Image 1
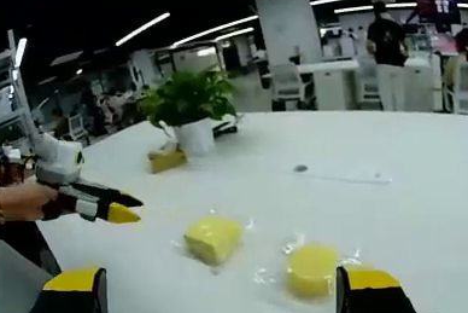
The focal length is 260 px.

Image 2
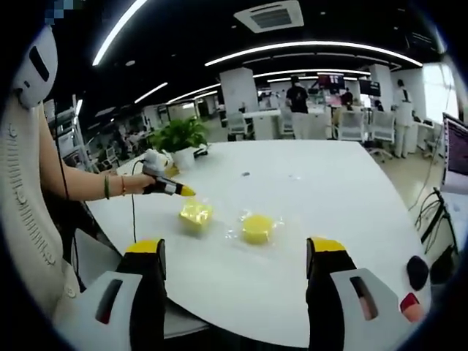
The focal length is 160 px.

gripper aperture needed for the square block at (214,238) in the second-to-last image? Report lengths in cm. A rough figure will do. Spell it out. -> ten centimetres
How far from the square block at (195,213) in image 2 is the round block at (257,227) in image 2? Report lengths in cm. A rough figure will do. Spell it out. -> twenty centimetres
